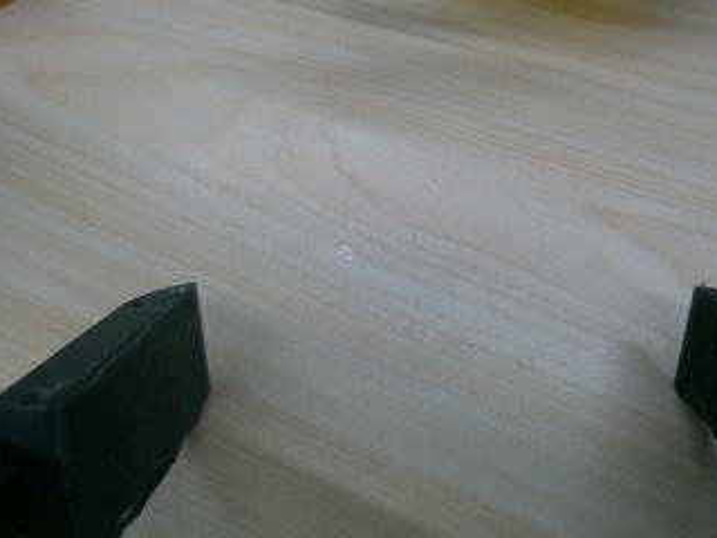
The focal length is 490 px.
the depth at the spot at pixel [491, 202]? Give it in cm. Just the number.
11.4
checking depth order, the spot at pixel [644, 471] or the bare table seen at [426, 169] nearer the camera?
spot at pixel [644, 471]
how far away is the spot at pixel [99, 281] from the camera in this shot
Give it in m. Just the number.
0.112
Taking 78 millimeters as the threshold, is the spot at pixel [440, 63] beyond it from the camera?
yep
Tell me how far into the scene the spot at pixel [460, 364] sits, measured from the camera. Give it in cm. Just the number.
9.7
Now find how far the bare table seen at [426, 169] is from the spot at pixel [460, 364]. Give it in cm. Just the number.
5.0
